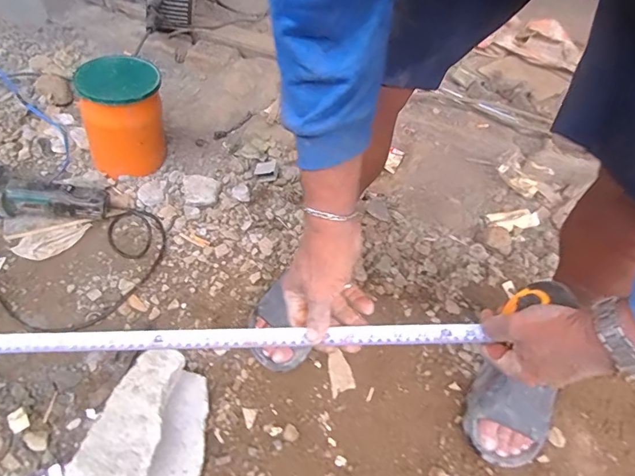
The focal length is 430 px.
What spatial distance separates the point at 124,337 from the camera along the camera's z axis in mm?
447

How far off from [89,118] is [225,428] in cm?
64.6

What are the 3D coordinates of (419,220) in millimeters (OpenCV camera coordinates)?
(225, -42, 999)

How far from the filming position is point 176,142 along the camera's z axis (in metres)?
1.06

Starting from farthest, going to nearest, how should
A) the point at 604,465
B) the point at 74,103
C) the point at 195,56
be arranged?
the point at 195,56
the point at 74,103
the point at 604,465

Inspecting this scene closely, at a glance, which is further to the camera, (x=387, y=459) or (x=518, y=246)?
(x=518, y=246)

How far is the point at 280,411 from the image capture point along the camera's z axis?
704mm

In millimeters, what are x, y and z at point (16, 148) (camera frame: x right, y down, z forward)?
(-716, -214, 955)

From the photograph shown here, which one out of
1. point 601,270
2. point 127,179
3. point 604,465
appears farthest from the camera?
point 127,179

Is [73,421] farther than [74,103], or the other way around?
[74,103]

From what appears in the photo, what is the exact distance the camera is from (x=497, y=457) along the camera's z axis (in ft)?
2.31

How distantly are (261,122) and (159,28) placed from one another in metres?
0.48

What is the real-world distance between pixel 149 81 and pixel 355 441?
0.78 m

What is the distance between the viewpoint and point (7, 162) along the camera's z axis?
3.046 ft

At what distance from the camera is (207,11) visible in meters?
1.65

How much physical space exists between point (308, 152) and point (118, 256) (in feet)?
1.97

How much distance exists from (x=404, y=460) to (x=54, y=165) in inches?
36.88

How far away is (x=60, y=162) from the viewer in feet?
3.14

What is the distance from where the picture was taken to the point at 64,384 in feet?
2.20

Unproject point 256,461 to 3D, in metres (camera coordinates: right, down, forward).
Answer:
(-0.092, 0.325, 0.648)

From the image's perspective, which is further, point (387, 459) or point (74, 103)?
point (74, 103)

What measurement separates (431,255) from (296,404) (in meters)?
0.43

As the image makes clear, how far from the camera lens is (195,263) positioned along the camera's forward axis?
0.85 meters
